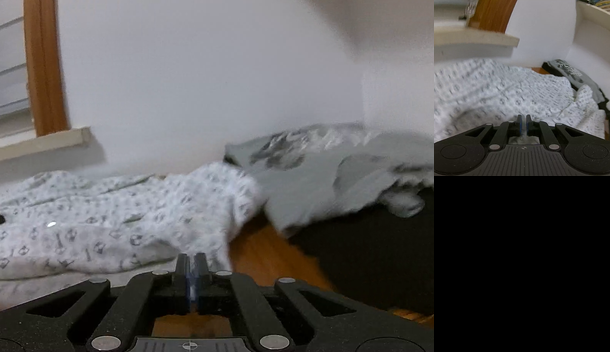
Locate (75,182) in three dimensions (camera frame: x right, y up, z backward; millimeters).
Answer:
(-254, -9, -471)

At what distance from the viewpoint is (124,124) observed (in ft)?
1.628

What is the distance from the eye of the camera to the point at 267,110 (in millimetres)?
514

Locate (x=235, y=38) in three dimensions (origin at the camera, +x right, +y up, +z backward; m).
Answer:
(0.038, 0.252, -0.481)

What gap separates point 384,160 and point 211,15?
1.301 ft

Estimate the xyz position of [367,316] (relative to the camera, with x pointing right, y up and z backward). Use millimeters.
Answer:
(43, -37, -64)

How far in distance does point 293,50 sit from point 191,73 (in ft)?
0.652

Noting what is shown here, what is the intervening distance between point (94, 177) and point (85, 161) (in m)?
0.035

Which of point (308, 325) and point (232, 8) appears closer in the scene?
point (308, 325)

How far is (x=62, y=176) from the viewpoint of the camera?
47.8 cm

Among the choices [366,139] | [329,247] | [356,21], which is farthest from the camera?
[356,21]

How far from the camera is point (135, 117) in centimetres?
49.5

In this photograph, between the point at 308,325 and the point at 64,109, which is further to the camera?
the point at 64,109

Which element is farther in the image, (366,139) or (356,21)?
(356,21)

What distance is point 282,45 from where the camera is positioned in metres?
0.490

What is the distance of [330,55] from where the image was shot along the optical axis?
0.499 m

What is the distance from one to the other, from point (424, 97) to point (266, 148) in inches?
10.50

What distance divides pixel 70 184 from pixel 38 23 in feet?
1.092

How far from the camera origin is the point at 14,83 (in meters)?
0.506

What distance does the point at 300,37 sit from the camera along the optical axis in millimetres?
488

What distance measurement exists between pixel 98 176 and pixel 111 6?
0.332 meters

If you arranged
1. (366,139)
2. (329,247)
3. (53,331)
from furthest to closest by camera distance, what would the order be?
1. (366,139)
2. (329,247)
3. (53,331)

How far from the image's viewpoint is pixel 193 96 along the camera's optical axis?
1.634ft
